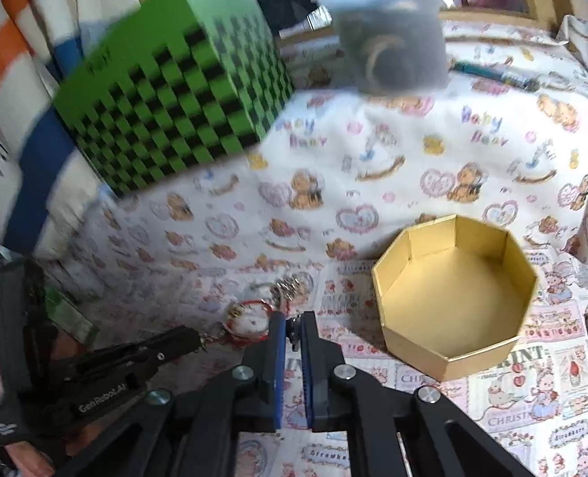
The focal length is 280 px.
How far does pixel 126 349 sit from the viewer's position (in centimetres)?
17.4

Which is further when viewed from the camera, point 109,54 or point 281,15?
point 281,15

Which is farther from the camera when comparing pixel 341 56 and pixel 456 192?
pixel 341 56

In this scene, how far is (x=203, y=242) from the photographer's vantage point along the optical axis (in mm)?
292

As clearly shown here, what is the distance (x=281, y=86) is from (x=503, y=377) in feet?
0.966

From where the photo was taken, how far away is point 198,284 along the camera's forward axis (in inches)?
12.06

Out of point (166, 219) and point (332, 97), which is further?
point (166, 219)

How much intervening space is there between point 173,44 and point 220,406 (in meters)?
0.185

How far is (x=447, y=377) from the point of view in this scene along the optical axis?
14.1 cm

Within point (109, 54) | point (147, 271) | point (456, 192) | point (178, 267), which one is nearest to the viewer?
point (109, 54)

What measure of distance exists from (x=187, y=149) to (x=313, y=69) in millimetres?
156

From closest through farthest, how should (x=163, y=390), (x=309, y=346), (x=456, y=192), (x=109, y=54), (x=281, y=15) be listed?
(x=163, y=390)
(x=309, y=346)
(x=109, y=54)
(x=456, y=192)
(x=281, y=15)

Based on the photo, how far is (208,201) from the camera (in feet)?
0.815

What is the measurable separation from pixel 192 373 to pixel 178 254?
15.4cm

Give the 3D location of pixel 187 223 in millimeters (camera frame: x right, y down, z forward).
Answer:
(-113, -17, 275)

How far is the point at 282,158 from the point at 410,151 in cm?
9.5

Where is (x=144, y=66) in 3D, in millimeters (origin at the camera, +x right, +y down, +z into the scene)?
(-99, -116, 135)

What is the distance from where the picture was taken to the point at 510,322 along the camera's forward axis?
0.493 ft

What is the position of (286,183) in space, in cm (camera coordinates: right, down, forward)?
(-0.6, -4.4, 21.6)

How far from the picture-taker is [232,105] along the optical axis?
0.507 feet

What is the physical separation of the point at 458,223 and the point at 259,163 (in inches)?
6.80

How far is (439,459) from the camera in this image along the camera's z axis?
0.040 meters

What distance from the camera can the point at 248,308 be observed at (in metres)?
0.262
